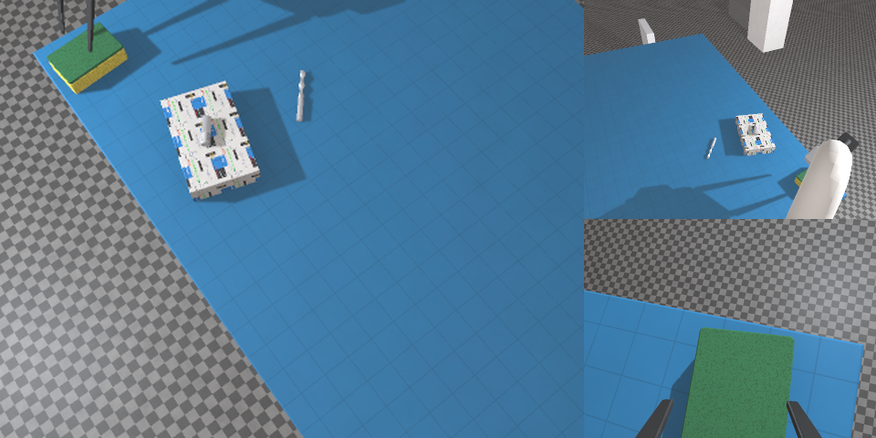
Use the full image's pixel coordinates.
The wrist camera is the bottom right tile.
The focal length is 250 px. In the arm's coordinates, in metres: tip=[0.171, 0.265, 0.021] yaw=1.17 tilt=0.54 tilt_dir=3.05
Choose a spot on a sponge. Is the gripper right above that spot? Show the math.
Sponge: pixel (739, 385)
Spot straight below the gripper: (736, 400)
Error right in the picture ≈ 0.002 m
Error up in the picture ≈ 0.011 m
Picture right, in the arm's axes = (cos(yaw), sin(yaw)) = (cos(1.17), sin(1.17)) = (0.390, 0.921)
Picture up, in the arm's axes = (-sin(yaw), cos(yaw)) = (-0.921, 0.390)
Move = error right * picture right + error up * picture up = 0.002 * (0.390, 0.921) + 0.011 * (-0.921, 0.390) = (-0.009, 0.006) m
Goal = tip + move = (0.171, 0.265) + (-0.009, 0.006) = (0.162, 0.271) m
Length of the move = sqrt((-0.009)^2 + 0.006^2) = 0.011 m
Lined up (within 0.02 m)? 0.011 < 0.02, so yes
